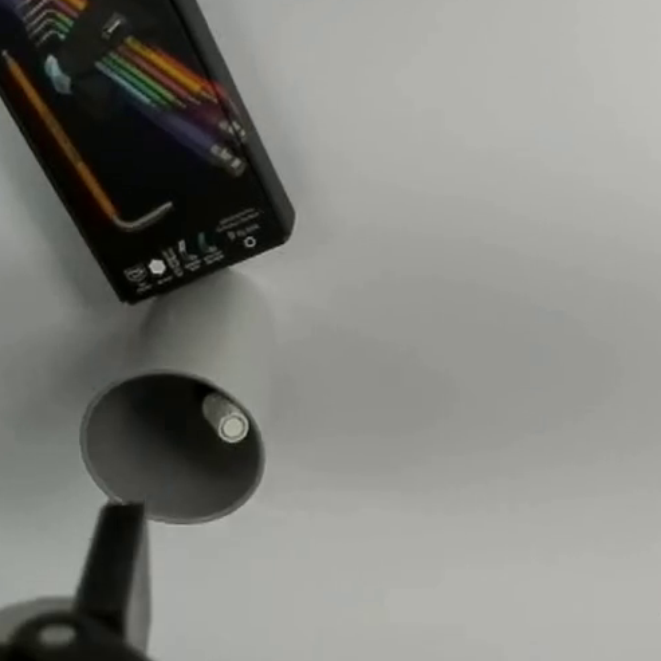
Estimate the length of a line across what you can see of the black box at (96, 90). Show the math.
Physical span ≈ 9.9 cm
Edges: (23, 133), (205, 27)
Span in the image = √((205 - 23)² + (133 - 27)²) = 211 px
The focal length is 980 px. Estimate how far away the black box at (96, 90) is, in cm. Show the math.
Depth = focal length × physical span / span in the image = 980 × 9.9 / 211 = 46.0 cm
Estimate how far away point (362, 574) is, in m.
0.632
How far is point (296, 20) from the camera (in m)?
0.458
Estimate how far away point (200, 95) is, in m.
0.447
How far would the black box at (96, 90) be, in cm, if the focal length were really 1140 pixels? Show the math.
Depth = focal length × physical span / span in the image = 1140 × 9.9 / 211 = 53.5 cm
